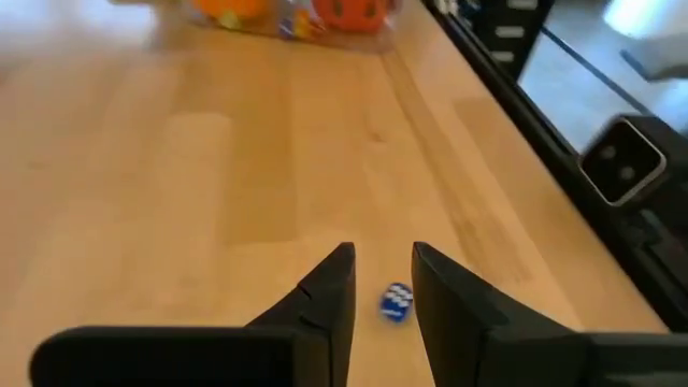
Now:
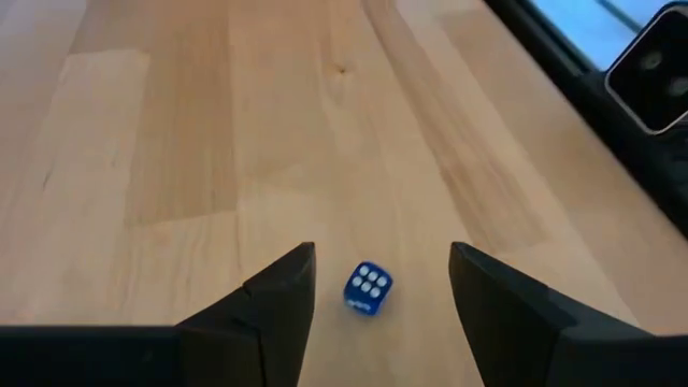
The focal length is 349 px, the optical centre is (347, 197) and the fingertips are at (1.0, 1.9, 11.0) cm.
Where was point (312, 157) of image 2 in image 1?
[355, 206]
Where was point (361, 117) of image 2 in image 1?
[392, 178]
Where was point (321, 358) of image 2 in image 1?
[365, 357]
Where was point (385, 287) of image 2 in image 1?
[410, 300]
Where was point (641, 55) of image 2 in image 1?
[601, 147]
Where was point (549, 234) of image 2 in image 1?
[532, 275]
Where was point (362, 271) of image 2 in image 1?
[394, 288]
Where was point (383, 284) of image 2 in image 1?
[409, 297]
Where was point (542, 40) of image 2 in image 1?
[534, 126]
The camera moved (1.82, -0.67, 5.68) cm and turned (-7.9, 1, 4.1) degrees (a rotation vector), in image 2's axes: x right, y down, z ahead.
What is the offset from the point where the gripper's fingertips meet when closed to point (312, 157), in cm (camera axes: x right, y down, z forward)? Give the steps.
Match in image 1: (355, 206)
Lens distortion: small
Corrected for the turn = (355, 206) rotated by (7.9, -1, -4.1) degrees = (348, 157)
Shift in x = 348 − 312 = 36 px
Pixels from centre = 348 − 347 = 1 px
Depth = (focal length × move right − pixels from centre × move ahead) / shift = (349 × 1.82 − 1 × 5.68) / 36 = (635.18 − 5.68) / 36 = 629.5 / 36 = 17.5 cm
Right of the camera = (x − centre x) × depth / focal length = (312 − 347) × 17.5 / 349 = -1.8 cm
Down from the camera = (y − centre y) × depth / focal length = (157 − 197) × 17.5 / 349 = -2.0 cm
From the fingertips = (right, down, depth) − fingertips = (-1.8, -2.0, 17.5) − (1.0, 1.9, 11.0) = (-2.8, -3.9, 6.5) cm
Is that point where the fingertips would close? no
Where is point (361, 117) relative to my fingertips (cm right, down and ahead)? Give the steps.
Match in image 1: (392, 178)
Lens distortion: small
Corrected for the turn = (392, 178) rotated by (7.9, -1, -4.1) degrees = (383, 126)
Shift in x = 383 − 361 = 22 px
Pixels from centre = 383 − 347 = 36 px
Depth = (focal length × move right − pixels from centre × move ahead) / shift = (349 × 1.82 − 36 × 5.68) / 22 = (635.18 − 204.48) / 22 = 430.7 / 22 = 19.6 cm
Right of the camera = (x − centre x) × depth / focal length = (361 − 347) × 19.6 / 349 = 0.8 cm
Down from the camera = (y − centre y) × depth / focal length = (117 − 197) × 19.6 / 349 = -4.5 cm
From the fingertips = (right, down, depth) − fingertips = (0.8, -4.5, 19.6) − (1.0, 1.9, 11.0) = (-0.2, -6.4, 8.6) cm
Is that point where the fingertips would close? no
